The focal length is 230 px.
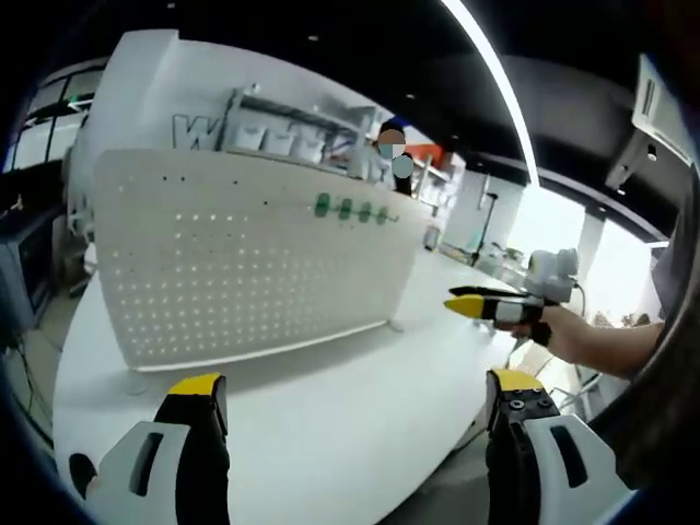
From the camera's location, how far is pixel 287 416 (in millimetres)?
322

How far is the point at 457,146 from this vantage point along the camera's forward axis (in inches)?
157.72

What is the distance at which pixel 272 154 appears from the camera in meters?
1.96

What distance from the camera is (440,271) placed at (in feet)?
4.73

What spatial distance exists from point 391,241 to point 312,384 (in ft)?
1.19

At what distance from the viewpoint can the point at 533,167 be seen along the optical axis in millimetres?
3138

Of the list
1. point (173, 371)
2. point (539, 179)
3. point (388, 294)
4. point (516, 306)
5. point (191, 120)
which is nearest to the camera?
point (516, 306)

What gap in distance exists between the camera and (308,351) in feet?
1.62

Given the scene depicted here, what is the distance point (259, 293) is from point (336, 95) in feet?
10.57

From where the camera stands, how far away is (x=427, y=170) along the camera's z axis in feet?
11.25

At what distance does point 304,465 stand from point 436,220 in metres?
4.75

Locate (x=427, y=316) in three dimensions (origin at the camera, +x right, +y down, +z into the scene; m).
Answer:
(0.269, 0.179, 0.809)

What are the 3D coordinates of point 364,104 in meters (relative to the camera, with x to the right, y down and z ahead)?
(0.171, -2.439, 2.859)

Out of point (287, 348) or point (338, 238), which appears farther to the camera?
point (287, 348)

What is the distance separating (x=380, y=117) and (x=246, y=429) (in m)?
3.20

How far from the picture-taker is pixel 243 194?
29.3 cm

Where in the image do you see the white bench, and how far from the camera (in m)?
(328, 421), 0.334 m

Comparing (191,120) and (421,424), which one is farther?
(191,120)
